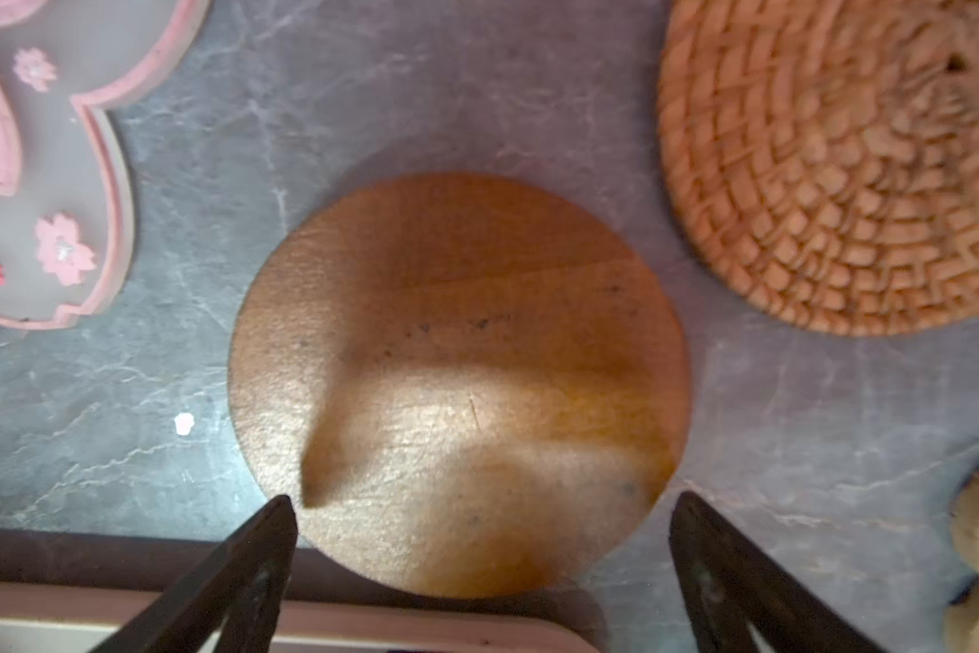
1. In 'from the camera, the pink flower at (64, 256) is on the ___ of the brown disc at (848, 83)', which option is correct, right or left?
1) left 2) right
1
2. A gripper sweeps horizontally across the image from the left edge to the right edge. Which does it pass first, the brown disc at (848, 83) or the wooden disc at (460, 373)?
1) the brown disc 2) the wooden disc
2
3. Suppose someone mistakenly exchanged the positions of the wooden disc at (460, 373) and the pink flower at (64, 256). Would the wooden disc at (460, 373) end up on the right or left of the pink flower at (64, 256) from this camera's view?
1) left 2) right
1
